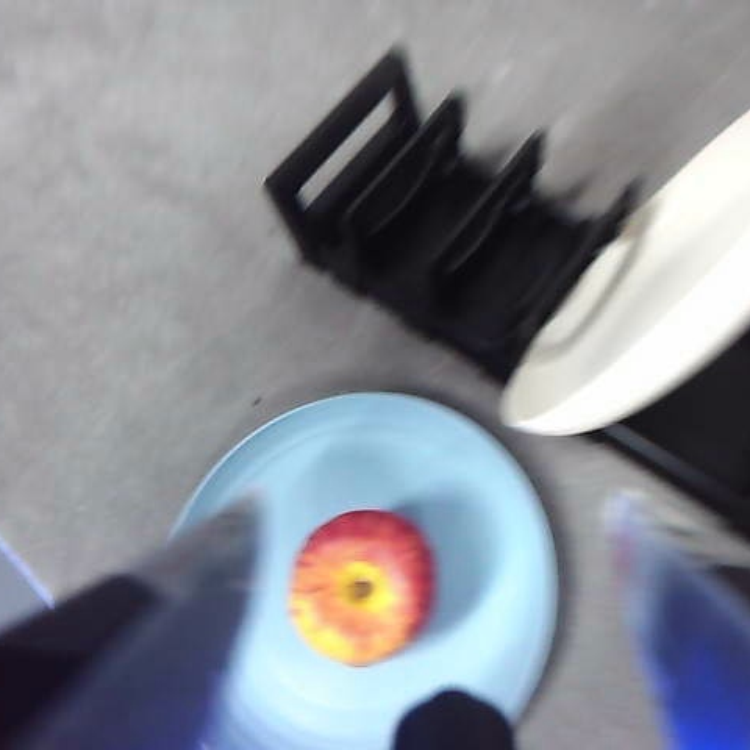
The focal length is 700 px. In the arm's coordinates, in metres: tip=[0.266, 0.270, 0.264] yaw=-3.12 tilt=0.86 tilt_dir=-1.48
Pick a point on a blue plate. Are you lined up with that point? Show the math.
Blue plate: pixel (485, 517)
Going straight down, the gripper lands at: (474, 657)
Offset right in the image ≈ 0.006 m
Offset up in the image ≈ 0.068 m
Image right, in the arm's axes = (cos(yaw), sin(yaw)) = (cos(-3.12), sin(-3.12)) = (-1.000, -0.022)
Image up, in the arm's axes = (-sin(yaw), cos(yaw)) = (0.022, -1.000)
Move = offset right * image right + offset up * image up = 0.006 * (-1.000, -0.022) + 0.068 * (0.022, -1.000) = (-0.005, -0.068) m
New position = tip + move = (0.266, 0.270) + (-0.005, -0.068) = (0.261, 0.202) m
Distance to move = sqrt((-0.005)^2 + (-0.068)^2) = 0.068 m
Lined up (within 0.02 m)? 0.068 >= 0.02, so no
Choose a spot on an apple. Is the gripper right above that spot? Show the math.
Apple: pixel (360, 586)
Going straight down, the gripper lands at: (474, 657)
Offset right in the image ≈ -0.049 m
Offset up in the image ≈ 0.022 m
Image right, in the arm's axes = (cos(yaw), sin(yaw)) = (cos(-3.12), sin(-3.12)) = (-1.000, -0.022)
Image up, in the arm's axes = (-sin(yaw), cos(yaw)) = (0.022, -1.000)
Move = offset right * image right + offset up * image up = -0.049 * (-1.000, -0.022) + 0.022 * (0.022, -1.000) = (0.049, -0.021) m
New position = tip + move = (0.266, 0.270) + (0.049, -0.021) = (0.315, 0.249) m
Distance to move = sqrt(0.049^2 + (-0.021)^2) = 0.053 m
Lined up (within 0.02 m)? 0.053 >= 0.02, so no
